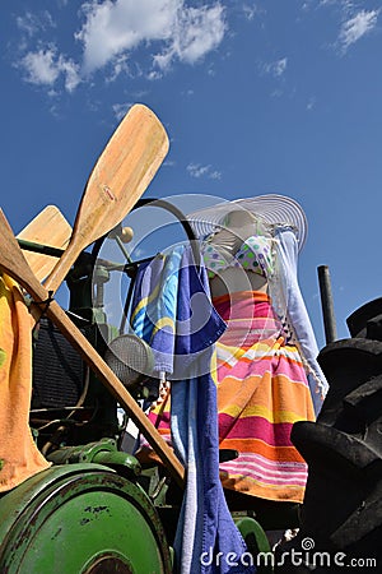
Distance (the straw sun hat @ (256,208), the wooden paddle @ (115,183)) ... 1.36 metres
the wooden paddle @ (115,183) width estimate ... 0.17 metres
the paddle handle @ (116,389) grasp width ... 0.04 metres
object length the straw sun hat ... 0.53 metres
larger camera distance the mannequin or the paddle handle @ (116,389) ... The mannequin
